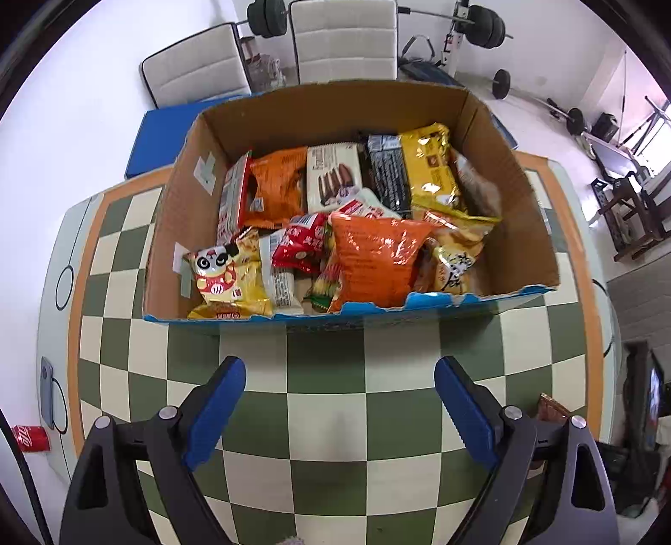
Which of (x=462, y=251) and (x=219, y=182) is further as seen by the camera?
(x=219, y=182)

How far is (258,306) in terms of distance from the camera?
21.5 cm

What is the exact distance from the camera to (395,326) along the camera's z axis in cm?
25.2

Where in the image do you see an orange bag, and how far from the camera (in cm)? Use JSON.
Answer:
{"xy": [371, 260], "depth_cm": 19.6}

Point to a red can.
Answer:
(28,439)

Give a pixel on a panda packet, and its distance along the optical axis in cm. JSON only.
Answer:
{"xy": [222, 276], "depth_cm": 21.2}

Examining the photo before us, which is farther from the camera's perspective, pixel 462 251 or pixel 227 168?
pixel 227 168

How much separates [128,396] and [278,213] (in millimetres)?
314

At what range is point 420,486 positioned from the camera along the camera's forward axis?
0.19m

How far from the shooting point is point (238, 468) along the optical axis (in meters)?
0.21

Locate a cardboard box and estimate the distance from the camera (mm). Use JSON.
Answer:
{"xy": [524, 218], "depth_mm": 187}

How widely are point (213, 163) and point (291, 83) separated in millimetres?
1819

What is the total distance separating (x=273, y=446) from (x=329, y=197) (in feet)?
0.87

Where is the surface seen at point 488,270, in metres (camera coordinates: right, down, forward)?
(0.169, -0.004, 0.254)

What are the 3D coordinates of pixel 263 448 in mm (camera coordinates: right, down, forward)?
(-75, 179, 216)

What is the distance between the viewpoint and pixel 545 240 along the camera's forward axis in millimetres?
162

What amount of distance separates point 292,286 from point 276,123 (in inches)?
7.85

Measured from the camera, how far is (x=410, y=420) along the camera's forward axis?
0.22 m

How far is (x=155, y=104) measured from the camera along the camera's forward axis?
0.68 m

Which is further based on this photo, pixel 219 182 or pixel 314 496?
pixel 219 182

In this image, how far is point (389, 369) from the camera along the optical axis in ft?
0.78

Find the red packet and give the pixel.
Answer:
[552, 411]
